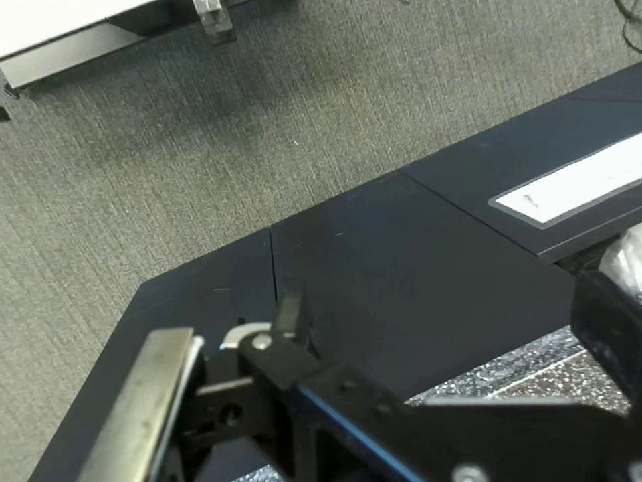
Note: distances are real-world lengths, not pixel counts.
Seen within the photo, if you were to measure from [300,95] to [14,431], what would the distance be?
3.629 ft

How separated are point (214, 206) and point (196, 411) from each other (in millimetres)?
1129

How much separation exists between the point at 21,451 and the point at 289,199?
0.95m

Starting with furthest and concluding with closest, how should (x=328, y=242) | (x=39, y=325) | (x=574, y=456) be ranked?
(x=39, y=325) → (x=328, y=242) → (x=574, y=456)

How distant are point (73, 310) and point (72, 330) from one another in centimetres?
5.3

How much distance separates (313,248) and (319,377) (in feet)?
2.56

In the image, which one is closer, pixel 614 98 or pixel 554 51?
pixel 614 98

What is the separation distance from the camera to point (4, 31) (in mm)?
371

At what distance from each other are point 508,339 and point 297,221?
0.69 meters

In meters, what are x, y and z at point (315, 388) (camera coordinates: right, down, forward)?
(-0.001, 0.028, 0.093)

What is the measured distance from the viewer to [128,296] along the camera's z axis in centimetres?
123.5

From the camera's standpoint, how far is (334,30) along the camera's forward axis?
1089 mm

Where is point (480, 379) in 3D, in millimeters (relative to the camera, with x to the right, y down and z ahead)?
(124, 108, 372)

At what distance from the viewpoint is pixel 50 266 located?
1.19 meters

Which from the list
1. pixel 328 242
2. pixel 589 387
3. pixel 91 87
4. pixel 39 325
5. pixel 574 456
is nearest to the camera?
pixel 574 456

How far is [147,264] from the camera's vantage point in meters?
1.22

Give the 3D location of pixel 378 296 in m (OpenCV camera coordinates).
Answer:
(0.073, 0.069, 0.608)

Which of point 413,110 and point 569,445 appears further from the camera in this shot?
point 413,110

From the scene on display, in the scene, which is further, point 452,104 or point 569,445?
point 452,104

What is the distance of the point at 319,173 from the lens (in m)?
1.19

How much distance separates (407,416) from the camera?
85 mm

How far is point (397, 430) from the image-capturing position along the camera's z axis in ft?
0.27

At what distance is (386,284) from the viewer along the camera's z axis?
0.62 meters
